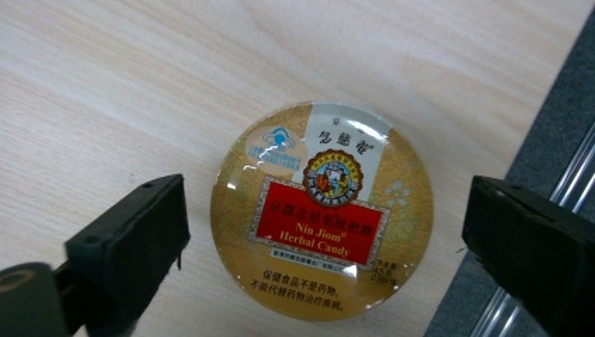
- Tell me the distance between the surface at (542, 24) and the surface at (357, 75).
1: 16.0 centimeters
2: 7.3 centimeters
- 2
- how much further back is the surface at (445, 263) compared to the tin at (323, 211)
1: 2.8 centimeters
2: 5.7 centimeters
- 1
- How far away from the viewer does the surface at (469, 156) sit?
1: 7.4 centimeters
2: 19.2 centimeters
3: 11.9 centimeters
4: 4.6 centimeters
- 3
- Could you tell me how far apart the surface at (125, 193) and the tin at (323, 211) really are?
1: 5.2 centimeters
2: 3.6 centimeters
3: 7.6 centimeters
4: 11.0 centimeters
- 3
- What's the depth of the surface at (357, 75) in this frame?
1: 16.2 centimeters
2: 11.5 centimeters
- 2
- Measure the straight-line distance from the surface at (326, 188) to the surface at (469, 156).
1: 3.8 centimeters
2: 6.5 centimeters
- 2
